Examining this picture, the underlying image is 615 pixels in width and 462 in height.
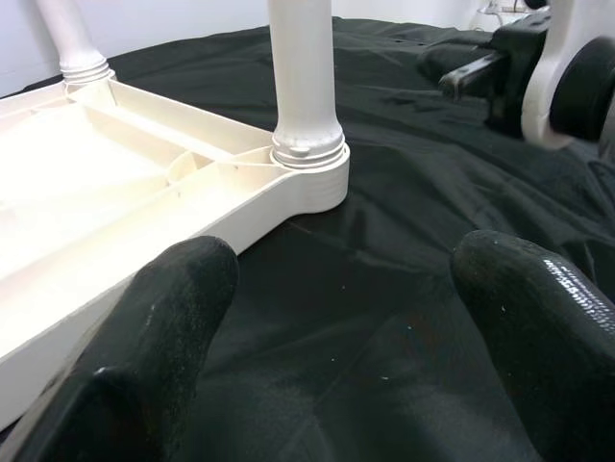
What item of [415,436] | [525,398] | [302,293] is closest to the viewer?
[525,398]

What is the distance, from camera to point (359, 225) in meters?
0.265

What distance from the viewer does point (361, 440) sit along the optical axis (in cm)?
15.7

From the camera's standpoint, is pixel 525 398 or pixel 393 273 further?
pixel 393 273

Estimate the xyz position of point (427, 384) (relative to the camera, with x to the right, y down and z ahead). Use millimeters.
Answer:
(51, 68, 174)

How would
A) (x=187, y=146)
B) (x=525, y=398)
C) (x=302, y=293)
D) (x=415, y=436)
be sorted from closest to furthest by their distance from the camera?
(x=525, y=398), (x=415, y=436), (x=302, y=293), (x=187, y=146)

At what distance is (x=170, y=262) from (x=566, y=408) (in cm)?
7.3

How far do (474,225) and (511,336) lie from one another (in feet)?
0.650

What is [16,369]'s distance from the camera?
150mm

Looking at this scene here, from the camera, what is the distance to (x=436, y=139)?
346 millimetres

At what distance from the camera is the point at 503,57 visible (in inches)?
7.82

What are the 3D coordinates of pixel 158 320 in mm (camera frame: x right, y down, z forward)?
(-25, 14, 63)

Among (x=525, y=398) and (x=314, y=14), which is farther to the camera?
(x=314, y=14)

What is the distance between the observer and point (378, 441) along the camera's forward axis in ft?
0.513

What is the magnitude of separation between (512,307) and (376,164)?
255mm

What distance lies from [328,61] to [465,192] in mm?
137

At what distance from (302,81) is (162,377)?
20.1 cm

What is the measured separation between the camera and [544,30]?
0.608 feet

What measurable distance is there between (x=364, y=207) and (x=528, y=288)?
21.2cm

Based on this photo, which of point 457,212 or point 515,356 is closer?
point 515,356

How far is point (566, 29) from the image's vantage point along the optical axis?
172mm

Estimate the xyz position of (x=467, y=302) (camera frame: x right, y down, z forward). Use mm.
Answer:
(37, 17, 93)

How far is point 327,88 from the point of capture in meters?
0.237
